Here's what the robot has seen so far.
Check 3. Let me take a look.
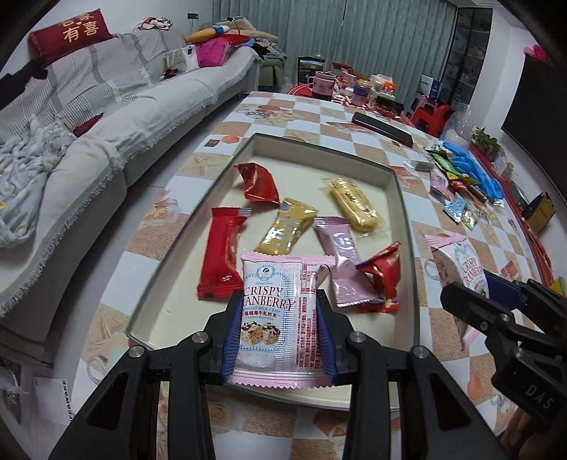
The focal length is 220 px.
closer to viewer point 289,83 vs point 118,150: point 118,150
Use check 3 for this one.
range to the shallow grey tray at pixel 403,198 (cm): 23
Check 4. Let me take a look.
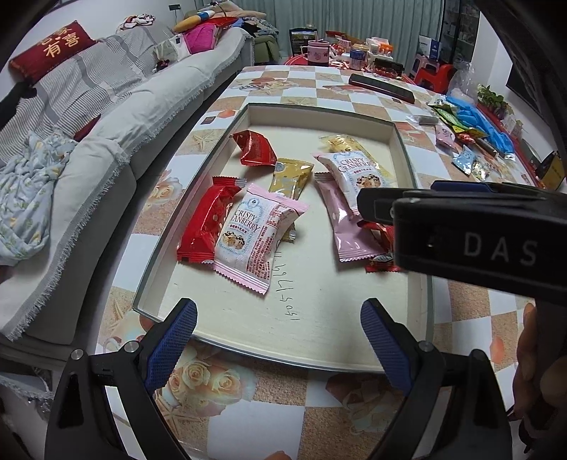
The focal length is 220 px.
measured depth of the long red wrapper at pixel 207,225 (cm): 17
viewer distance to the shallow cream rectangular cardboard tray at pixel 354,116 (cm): 25
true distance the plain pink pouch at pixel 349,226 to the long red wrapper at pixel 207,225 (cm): 12
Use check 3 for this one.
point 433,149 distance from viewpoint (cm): 43
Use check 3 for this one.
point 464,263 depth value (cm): 10
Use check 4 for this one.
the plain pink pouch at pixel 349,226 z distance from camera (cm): 17
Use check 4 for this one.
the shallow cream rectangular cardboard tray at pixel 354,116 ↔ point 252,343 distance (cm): 28
